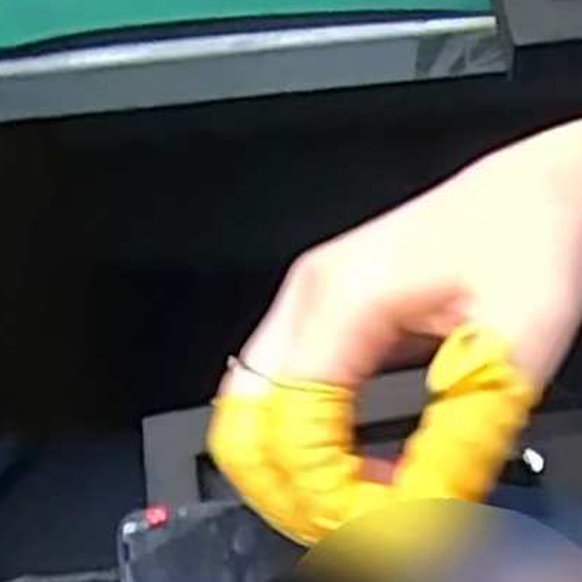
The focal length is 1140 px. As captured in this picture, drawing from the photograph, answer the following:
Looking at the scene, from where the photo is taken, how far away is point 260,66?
0.522 m

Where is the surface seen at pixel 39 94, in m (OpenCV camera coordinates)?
(-0.117, -0.092, 0.531)

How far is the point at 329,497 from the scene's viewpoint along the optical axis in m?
0.264

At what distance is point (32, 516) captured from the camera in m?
1.164

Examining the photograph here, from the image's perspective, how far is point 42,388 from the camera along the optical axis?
3.800 feet

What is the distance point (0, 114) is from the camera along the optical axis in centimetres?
54.3

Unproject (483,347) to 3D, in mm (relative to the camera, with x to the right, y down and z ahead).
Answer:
(44, 13, 260)

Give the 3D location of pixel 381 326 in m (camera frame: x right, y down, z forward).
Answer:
(0.021, 0.008, 0.268)

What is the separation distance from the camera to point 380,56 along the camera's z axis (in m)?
0.520

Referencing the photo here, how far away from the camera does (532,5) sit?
456mm

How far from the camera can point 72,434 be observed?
1.178 meters

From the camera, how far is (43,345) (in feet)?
3.763
